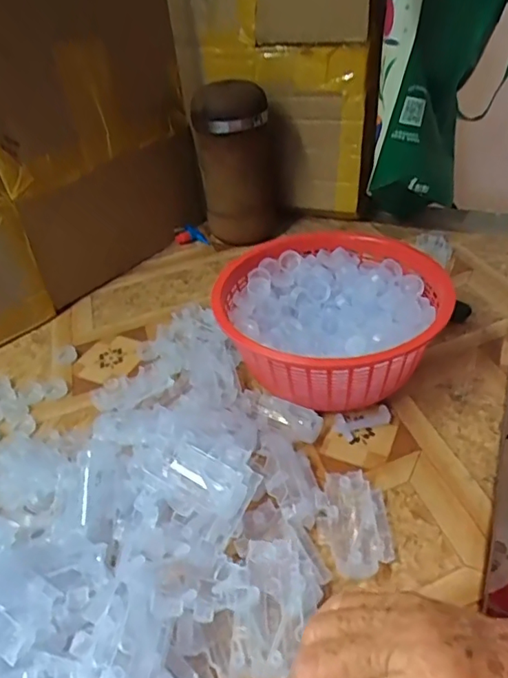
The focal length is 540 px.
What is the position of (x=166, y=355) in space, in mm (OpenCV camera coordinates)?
(-81, 15, 495)

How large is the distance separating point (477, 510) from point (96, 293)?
0.45 metres

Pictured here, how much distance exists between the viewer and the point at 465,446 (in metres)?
0.40

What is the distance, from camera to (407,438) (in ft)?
1.34

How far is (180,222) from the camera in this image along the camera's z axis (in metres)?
0.72

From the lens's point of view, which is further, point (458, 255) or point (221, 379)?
point (458, 255)

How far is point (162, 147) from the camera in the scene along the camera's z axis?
659 millimetres

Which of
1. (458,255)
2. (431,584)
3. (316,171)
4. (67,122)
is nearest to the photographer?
(431,584)

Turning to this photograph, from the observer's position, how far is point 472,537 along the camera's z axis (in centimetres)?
33.8

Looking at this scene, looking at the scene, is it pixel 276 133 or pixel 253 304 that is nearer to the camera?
pixel 253 304

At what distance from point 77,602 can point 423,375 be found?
31.7cm

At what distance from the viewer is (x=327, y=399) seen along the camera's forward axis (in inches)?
16.14

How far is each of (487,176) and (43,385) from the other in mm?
1147

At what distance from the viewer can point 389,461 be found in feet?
1.29

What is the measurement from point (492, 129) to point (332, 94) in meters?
0.54

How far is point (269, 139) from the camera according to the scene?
68.3 cm

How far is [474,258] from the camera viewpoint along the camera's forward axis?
0.64 m

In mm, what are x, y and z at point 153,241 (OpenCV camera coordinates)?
(-128, -123, 682)

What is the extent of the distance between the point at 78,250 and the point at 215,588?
16.83 inches

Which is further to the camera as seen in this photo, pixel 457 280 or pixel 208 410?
pixel 457 280

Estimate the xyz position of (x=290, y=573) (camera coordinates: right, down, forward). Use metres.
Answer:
(0.021, 0.135, 0.309)

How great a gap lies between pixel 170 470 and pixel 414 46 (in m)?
0.54

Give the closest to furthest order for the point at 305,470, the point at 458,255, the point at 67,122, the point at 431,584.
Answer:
the point at 431,584 → the point at 305,470 → the point at 67,122 → the point at 458,255
